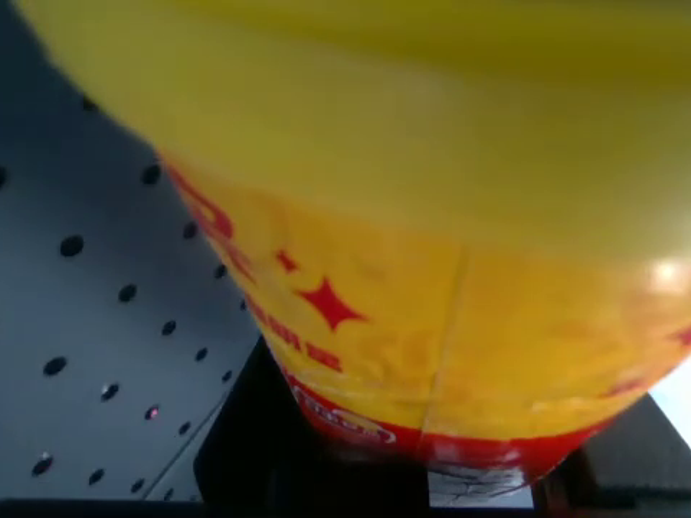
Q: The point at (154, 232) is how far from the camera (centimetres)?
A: 13.1 cm
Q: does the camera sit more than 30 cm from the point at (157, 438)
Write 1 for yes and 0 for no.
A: 0
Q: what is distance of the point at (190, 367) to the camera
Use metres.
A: 0.167 m
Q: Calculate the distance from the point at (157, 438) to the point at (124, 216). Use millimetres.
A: 89 mm
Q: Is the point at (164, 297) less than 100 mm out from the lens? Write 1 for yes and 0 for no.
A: 0
